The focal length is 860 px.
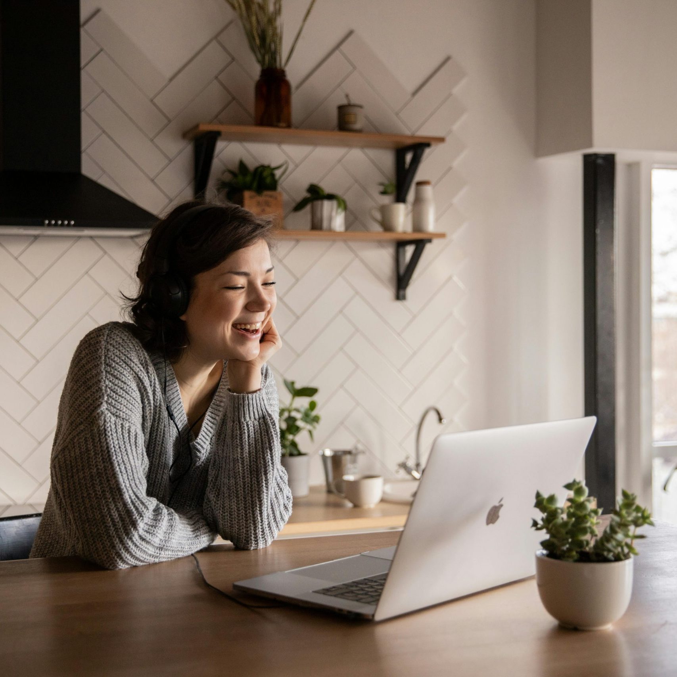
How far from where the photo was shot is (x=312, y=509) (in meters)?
2.56

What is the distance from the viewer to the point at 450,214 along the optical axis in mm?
3141

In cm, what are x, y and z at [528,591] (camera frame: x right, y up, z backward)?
(26, -34, -116)

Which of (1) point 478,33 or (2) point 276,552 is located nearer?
(2) point 276,552

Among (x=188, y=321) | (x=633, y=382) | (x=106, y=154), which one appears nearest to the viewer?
(x=188, y=321)

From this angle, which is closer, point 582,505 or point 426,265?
point 582,505

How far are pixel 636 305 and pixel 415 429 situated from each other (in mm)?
961

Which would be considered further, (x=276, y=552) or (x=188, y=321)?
(x=188, y=321)

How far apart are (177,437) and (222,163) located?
1.42 meters

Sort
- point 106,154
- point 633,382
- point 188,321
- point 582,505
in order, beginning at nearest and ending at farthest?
1. point 582,505
2. point 188,321
3. point 106,154
4. point 633,382

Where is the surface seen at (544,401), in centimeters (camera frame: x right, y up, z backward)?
(78, -24, -327)

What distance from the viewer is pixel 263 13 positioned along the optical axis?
2.76 m

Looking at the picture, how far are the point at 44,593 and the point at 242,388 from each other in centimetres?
58

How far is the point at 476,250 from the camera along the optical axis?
318cm

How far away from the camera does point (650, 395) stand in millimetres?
3223

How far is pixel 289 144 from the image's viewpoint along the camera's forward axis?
2906 mm

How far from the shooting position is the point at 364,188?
3.01m

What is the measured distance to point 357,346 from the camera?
9.91 ft

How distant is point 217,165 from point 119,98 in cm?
37

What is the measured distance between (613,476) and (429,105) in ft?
4.93

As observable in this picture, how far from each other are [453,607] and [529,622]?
103mm

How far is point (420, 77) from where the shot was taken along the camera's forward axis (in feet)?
10.2

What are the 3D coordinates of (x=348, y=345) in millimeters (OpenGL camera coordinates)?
(35, -24, -3012)
